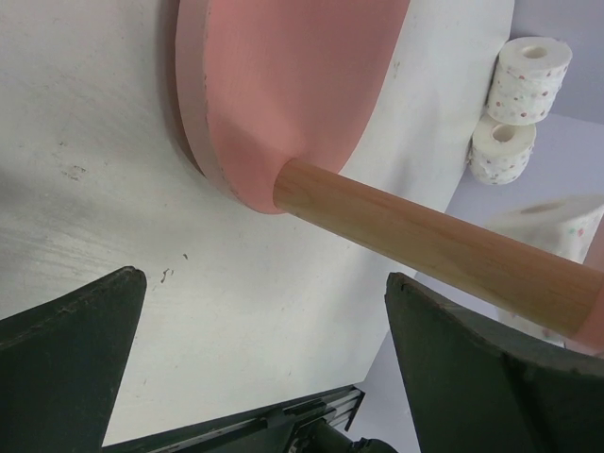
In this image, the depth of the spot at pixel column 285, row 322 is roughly 15 inches.
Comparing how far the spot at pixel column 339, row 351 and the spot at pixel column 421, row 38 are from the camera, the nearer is the spot at pixel column 421, row 38.
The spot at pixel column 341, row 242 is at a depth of 17 inches.
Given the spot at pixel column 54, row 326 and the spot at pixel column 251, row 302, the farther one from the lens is the spot at pixel column 251, row 302.
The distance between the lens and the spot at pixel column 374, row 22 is 10 inches.
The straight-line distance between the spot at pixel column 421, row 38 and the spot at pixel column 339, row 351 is 16 inches.
